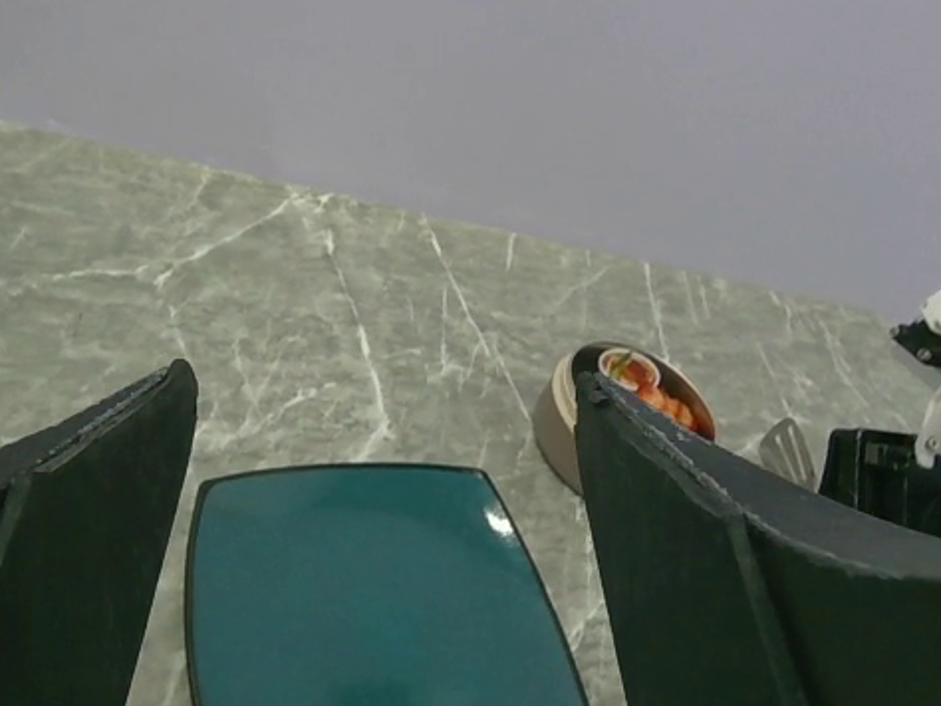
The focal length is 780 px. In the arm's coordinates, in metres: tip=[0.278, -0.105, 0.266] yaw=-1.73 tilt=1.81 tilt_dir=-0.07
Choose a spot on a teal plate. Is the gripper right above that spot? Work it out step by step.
Teal plate: pixel (374, 625)
Spot straight below the gripper: below the picture
Gap right in the picture ≈ 0.072 m
Gap up in the picture ≈ 0.099 m
Picture right, in the arm's axes = (cos(yaw), sin(yaw)) = (cos(-1.73), sin(-1.73)) = (-0.159, -0.987)
Picture up, in the arm's axes = (-sin(yaw), cos(yaw)) = (0.987, -0.159)
Move = gap right * picture right + gap up * picture up = 0.072 * (-0.159, -0.987) + 0.099 * (0.987, -0.159) = (0.086, -0.087) m
New position = tip + move = (0.278, -0.105) + (0.086, -0.087) = (0.364, -0.192) m
Distance to move = sqrt(0.086^2 + (-0.087)^2) = 0.122 m
Lined up (within 0.02 m)? 0.122 >= 0.02, so no
